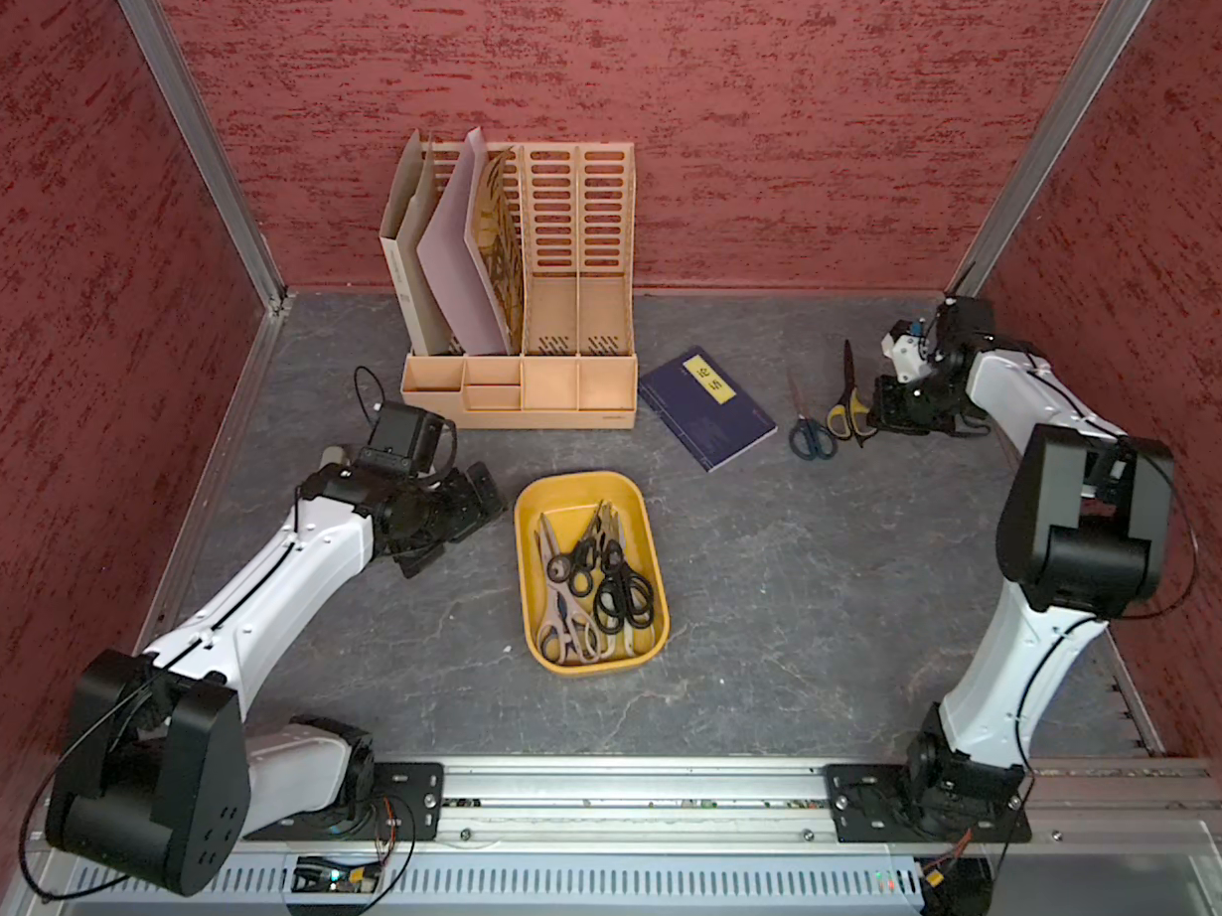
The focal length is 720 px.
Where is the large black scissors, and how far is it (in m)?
(622, 597), 0.857 m
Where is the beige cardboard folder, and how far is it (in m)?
(414, 292), 0.929 m
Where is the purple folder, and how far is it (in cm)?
(447, 254), 95.7 cm
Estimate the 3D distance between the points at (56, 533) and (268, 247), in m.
0.578
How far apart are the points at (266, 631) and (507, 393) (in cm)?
58.4
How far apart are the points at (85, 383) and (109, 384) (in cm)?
5.0
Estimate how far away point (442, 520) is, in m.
0.746
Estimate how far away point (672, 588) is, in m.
0.910
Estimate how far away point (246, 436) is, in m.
1.066
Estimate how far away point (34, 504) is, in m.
0.736
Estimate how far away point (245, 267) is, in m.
1.190
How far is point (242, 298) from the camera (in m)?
1.190
